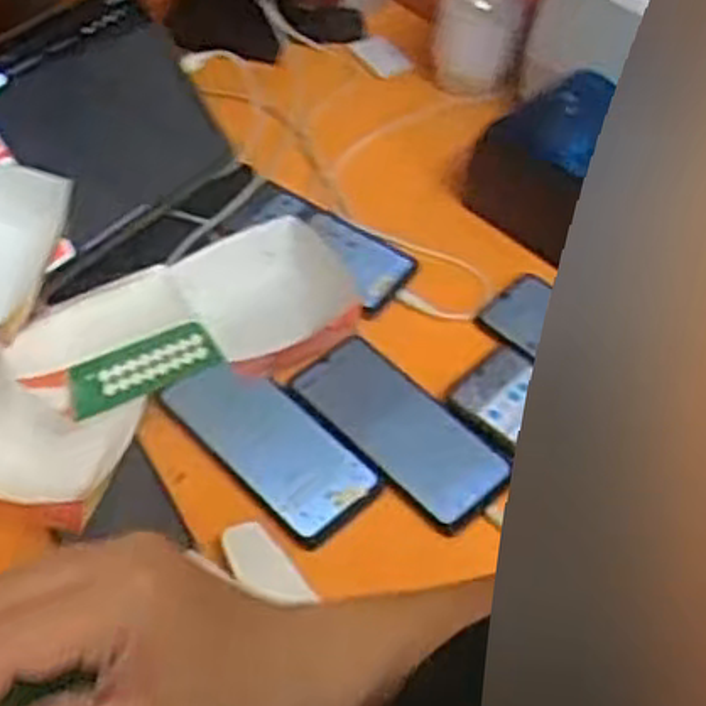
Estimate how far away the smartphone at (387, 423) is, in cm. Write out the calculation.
Opposite edges: (319, 360), (483, 508)
True size across the line of sight ~ 15.7 cm
Apparent size = sqrt((483 - 319)**2 + (508 - 360)**2) = 221 px
Focal length ~ 1070 px
Distance = focal length * true size / apparent size = 1070 * 15.7 / 221 = 76.0 cm
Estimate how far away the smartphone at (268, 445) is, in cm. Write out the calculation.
Opposite edges: (198, 373), (349, 519)
True size across the line of sight ~ 14.7 cm
Apparent size = sqrt((349 - 198)**2 + (519 - 373)**2) = 210 px
Distance = focal length * true size / apparent size = 1070 * 14.7 / 210 = 74.9 cm
